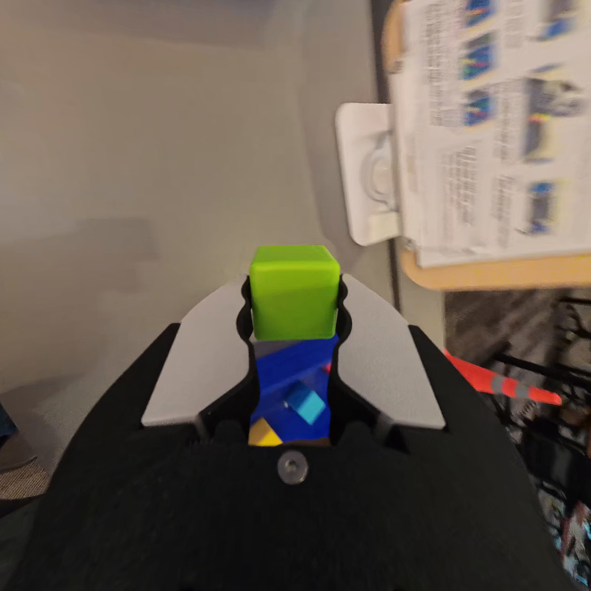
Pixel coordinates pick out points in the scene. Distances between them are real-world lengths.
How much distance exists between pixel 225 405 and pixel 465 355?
8.805 feet

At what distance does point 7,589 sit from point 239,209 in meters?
0.342

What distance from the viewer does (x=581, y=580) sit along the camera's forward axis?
2543 mm

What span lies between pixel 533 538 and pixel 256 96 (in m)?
0.423

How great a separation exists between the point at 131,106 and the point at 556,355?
5.224m

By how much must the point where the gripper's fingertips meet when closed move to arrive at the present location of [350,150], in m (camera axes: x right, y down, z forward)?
(0.090, -0.228, 0.264)

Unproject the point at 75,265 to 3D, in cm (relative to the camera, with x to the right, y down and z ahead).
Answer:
(-23.1, -3.2, 26.1)

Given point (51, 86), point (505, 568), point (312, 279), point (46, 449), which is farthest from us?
point (46, 449)

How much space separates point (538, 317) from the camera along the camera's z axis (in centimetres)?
297.8

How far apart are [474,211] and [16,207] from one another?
47.7cm

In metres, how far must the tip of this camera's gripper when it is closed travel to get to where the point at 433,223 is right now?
0.260

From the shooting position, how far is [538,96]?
0.236 metres

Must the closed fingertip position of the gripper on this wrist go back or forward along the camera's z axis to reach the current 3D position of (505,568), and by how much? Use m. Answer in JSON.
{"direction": "back", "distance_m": 0.106}

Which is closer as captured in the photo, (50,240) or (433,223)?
(50,240)

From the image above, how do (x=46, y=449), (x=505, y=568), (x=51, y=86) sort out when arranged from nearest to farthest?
(x=505, y=568), (x=51, y=86), (x=46, y=449)

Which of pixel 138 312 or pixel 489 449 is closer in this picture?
pixel 489 449

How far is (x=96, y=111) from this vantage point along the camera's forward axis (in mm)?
250

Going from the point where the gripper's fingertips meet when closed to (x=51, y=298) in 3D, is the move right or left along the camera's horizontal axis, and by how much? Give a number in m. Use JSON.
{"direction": "left", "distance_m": 0.251}

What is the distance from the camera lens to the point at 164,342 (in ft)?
0.272

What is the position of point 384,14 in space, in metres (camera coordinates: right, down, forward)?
(0.145, -0.457, 0.403)

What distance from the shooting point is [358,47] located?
0.388 metres

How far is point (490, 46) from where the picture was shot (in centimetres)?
23.8

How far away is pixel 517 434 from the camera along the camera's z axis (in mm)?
3016

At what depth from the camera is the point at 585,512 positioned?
2085 mm

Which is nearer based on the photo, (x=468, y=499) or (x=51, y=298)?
(x=468, y=499)

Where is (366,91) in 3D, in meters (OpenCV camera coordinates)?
(0.117, -0.337, 0.410)

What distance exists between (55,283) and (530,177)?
1.660ft
